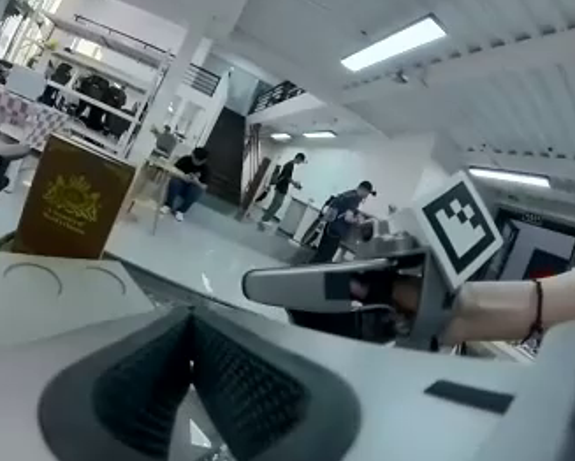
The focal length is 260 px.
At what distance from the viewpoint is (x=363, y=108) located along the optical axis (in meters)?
4.14

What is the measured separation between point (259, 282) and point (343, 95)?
4.34m

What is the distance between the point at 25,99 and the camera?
1203mm

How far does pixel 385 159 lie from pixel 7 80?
5059mm

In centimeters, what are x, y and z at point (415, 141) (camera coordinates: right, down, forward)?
(203.9, -126.9, 407.2)

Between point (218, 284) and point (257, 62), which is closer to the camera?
point (218, 284)

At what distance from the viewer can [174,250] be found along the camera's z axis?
2.46 m

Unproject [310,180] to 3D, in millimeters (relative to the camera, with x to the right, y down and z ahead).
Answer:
(500, -1035, 5706)

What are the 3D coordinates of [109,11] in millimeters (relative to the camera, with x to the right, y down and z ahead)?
(-3477, -4731, 3564)

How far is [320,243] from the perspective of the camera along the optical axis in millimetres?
4450

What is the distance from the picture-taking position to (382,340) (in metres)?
0.21

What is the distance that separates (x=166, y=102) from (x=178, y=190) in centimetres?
123.7

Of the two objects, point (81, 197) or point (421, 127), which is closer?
point (81, 197)

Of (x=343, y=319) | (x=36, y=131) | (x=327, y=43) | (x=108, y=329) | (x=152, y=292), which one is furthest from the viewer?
(x=327, y=43)

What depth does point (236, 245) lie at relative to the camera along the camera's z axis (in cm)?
385.3

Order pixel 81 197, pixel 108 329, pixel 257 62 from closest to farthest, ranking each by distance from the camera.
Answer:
pixel 108 329, pixel 81 197, pixel 257 62

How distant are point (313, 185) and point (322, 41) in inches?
119.27

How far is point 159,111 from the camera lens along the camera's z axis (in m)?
2.97

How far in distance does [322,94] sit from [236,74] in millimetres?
1727

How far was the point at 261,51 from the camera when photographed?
330.7 cm

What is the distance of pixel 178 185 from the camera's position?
3242 millimetres

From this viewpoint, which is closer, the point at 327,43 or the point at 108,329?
the point at 108,329

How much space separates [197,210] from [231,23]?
104.32 inches
